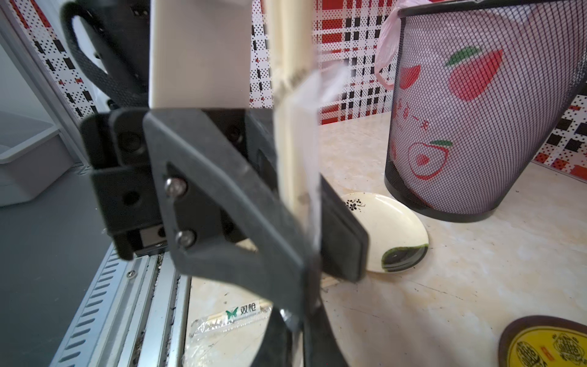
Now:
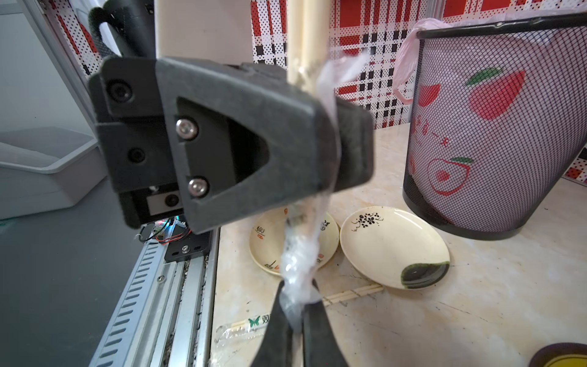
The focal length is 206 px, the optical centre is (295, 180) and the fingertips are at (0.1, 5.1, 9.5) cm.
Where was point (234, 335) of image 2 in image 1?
[210, 329]
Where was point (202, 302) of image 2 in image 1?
[176, 296]
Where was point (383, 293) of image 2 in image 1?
[363, 277]
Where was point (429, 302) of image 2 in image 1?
[408, 285]
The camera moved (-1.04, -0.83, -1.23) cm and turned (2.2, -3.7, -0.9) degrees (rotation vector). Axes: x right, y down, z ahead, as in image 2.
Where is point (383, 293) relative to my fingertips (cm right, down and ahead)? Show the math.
Same point in image 1: (363, 277)
Lens distortion: small
Corrected for the turn = (363, 277) rotated by (-2.2, 3.7, 0.9) degrees = (378, 291)
Disparity in x = 378 - 383 = -5 px, too small to triangulate
Estimated depth: about 27.1 cm
Right of the camera: about 11.6 cm
Down from the camera: about 13.8 cm
From the fingertips = (right, down, depth) - fingertips = (11.6, 13.8, 27.1) - (0.1, 5.1, 9.5) = (11.5, 8.7, 17.6) cm
Would closing now pinch that exact spot? no
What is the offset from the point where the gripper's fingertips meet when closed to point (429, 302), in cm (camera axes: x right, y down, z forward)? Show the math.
Same point in image 1: (408, 285)
Lens distortion: small
Corrected for the turn = (408, 285) rotated by (-2.2, 3.7, 0.9) degrees = (427, 302)
Disparity in x = 427 - 429 = -2 px, too small to triangulate
Estimated depth: about 25.7 cm
Right of the camera: about 16.8 cm
Down from the camera: about 14.3 cm
From the fingertips = (right, down, depth) - fingertips = (16.8, 14.3, 25.7) - (0.1, 5.1, 9.5) = (16.7, 9.2, 16.2) cm
Would closing now pinch that exact spot? no
